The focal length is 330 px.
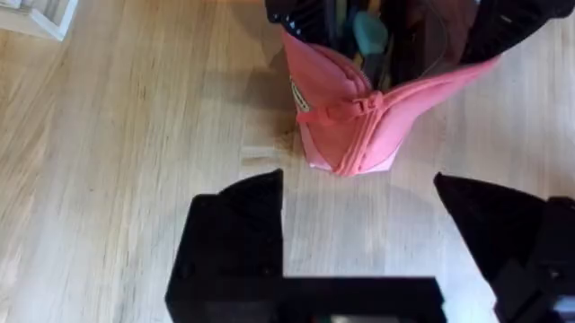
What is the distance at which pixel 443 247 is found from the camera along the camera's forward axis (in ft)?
0.953

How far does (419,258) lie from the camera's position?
28.9 centimetres

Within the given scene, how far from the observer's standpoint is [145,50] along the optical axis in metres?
0.320

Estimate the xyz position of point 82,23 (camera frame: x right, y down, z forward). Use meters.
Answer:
(-0.202, -0.140, 0.325)

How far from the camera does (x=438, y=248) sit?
290 millimetres

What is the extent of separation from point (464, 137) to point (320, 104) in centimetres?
15.6

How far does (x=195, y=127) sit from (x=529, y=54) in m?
0.330

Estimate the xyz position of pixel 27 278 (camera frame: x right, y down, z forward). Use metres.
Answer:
(-0.227, 0.101, 0.289)

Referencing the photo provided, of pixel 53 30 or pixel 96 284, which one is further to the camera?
pixel 53 30

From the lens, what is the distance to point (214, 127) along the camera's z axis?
308mm

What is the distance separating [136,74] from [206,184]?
0.421ft

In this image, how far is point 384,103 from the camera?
0.220 meters

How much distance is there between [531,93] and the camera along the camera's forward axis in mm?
311

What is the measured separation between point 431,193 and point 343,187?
0.263 ft

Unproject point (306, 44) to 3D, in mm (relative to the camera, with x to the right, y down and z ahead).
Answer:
(16, -88, 240)

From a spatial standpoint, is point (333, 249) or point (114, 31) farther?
point (114, 31)

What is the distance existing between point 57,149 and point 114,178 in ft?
0.205

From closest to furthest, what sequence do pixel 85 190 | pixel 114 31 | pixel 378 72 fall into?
pixel 378 72 < pixel 85 190 < pixel 114 31

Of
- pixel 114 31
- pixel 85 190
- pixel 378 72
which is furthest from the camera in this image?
pixel 114 31

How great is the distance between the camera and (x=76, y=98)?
314mm

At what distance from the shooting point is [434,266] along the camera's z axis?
0.288 metres

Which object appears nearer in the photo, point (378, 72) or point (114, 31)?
point (378, 72)

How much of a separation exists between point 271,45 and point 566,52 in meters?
0.286
